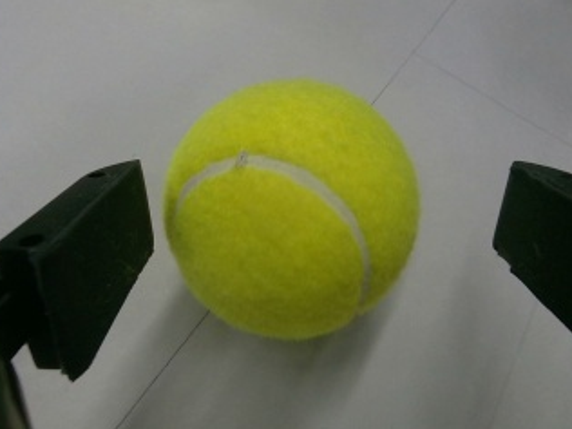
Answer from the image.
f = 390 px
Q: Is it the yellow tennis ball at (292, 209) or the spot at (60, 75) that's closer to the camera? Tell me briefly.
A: Going with the yellow tennis ball at (292, 209).
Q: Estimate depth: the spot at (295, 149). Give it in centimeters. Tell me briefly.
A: About 7.9 centimetres.
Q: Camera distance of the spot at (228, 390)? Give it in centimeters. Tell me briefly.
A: Approximately 11.7 centimetres.
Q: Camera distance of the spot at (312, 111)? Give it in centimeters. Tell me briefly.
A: Maybe 8.3 centimetres.
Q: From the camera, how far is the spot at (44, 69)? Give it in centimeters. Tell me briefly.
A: Approximately 15.9 centimetres.
